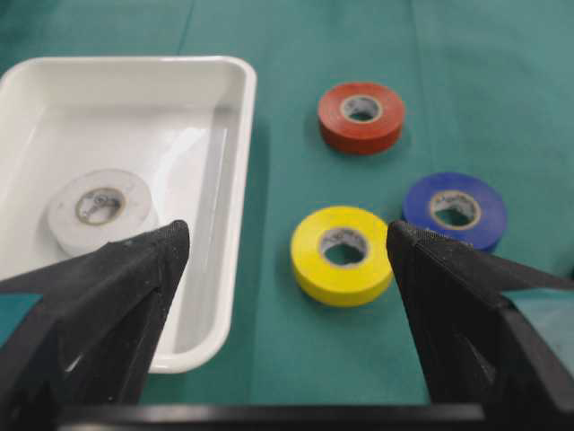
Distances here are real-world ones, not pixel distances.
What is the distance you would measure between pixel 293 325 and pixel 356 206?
114 millimetres

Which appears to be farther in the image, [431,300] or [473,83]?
[473,83]

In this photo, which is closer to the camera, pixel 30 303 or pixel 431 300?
pixel 30 303

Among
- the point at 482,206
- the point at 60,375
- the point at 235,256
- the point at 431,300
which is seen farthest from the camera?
the point at 482,206

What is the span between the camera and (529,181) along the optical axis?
458mm

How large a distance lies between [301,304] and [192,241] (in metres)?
0.098

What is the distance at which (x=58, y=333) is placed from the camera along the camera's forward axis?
0.309 ft

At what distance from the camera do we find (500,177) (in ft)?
1.516

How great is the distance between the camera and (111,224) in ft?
1.362

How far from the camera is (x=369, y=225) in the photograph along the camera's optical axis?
41.1 centimetres

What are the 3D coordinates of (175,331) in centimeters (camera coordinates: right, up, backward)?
(-7.0, -8.1, -38.4)

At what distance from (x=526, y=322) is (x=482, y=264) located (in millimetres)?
28

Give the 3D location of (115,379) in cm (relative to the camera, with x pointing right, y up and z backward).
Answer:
(-3.7, -3.7, -12.7)

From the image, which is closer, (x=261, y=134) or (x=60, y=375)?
(x=60, y=375)

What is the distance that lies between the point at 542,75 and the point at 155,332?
514 millimetres

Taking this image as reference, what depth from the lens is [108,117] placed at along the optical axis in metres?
0.524

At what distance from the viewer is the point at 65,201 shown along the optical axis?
43.0 centimetres

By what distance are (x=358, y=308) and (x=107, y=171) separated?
220mm

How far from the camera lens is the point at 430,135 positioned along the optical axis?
1.626ft

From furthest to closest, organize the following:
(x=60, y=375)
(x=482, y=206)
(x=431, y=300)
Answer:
(x=482, y=206), (x=431, y=300), (x=60, y=375)

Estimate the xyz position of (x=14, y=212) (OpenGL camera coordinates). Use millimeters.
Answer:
(-211, 0, -454)

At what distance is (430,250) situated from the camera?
0.420 feet

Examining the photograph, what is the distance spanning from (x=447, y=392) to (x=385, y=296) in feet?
0.910
